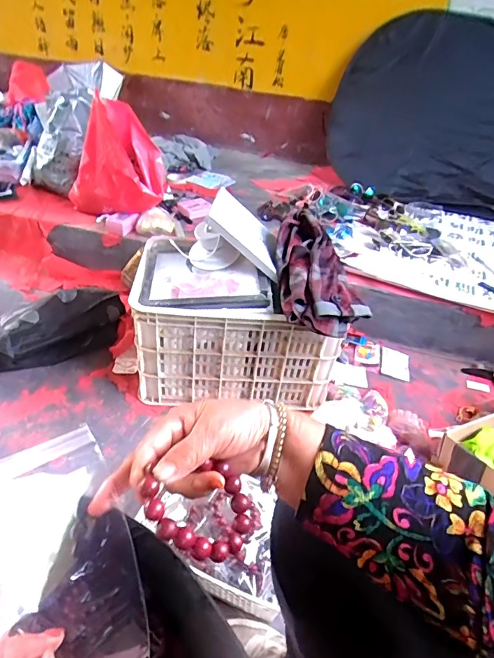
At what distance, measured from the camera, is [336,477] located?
33.1 cm

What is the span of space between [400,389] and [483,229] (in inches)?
37.99

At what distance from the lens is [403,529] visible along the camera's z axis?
31.6cm

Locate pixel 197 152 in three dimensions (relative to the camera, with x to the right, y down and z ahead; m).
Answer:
(-0.262, -0.926, 2.188)

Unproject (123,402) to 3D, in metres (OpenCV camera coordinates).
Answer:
(-0.315, 0.188, 1.065)

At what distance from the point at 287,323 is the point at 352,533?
589 mm

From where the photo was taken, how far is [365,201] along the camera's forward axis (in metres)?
1.864

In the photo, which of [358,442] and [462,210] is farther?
[462,210]

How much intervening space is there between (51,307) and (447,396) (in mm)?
1165

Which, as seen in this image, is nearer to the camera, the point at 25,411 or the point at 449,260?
the point at 25,411

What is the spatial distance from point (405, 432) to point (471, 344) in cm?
46.8

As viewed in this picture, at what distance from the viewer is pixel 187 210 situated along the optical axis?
5.313ft

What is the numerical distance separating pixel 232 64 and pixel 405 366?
2.189 metres

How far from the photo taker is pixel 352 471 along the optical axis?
0.331 metres

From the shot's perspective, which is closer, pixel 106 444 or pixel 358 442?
pixel 358 442

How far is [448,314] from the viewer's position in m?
1.277

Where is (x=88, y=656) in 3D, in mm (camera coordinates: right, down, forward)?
(-229, 474, 602)

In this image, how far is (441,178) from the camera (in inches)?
76.36

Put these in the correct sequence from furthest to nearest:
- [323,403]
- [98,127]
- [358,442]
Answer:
[98,127], [323,403], [358,442]

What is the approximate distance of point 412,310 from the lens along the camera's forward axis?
4.276 feet

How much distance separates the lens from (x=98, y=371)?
1.154 metres

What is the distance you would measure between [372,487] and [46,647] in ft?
0.781

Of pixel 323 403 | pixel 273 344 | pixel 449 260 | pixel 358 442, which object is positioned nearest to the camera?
pixel 358 442
